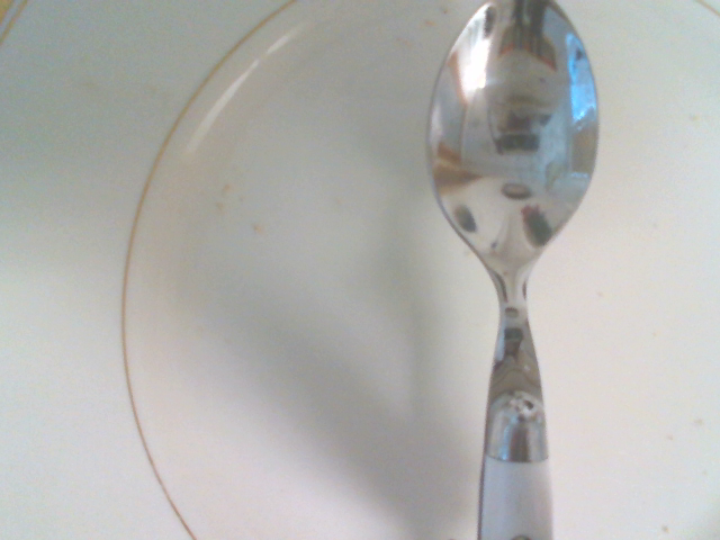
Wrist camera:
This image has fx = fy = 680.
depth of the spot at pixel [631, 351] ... 17 centimetres
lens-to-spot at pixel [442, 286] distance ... 17 centimetres
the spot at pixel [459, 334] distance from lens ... 17 centimetres
